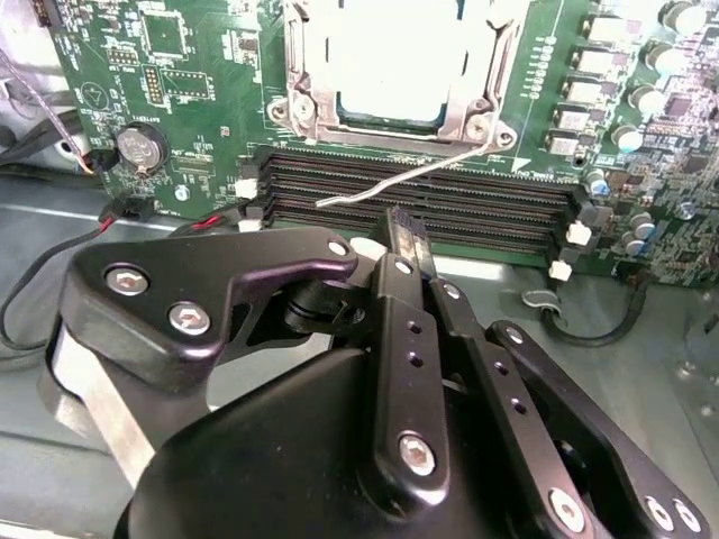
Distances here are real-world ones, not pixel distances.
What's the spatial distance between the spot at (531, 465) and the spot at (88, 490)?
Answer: The distance from the spot at (531, 465) to the spot at (88, 490) is 12.7 centimeters.
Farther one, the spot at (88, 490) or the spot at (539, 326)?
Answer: As for the spot at (88, 490) and the spot at (539, 326), the farther away is the spot at (539, 326).
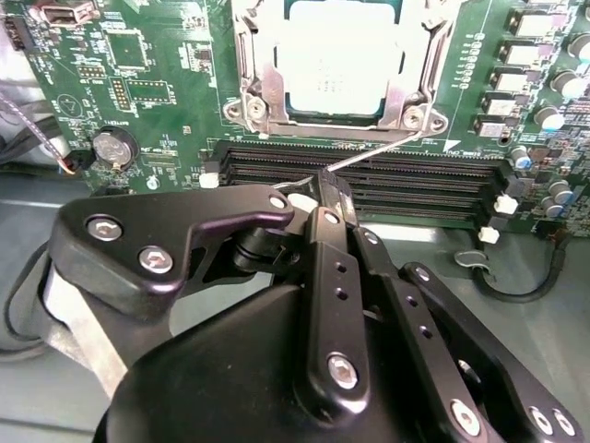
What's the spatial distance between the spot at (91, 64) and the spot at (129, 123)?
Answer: The distance from the spot at (91, 64) to the spot at (129, 123) is 3.0 centimeters.
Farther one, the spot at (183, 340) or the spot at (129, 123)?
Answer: As for the spot at (183, 340) and the spot at (129, 123), the farther away is the spot at (129, 123).
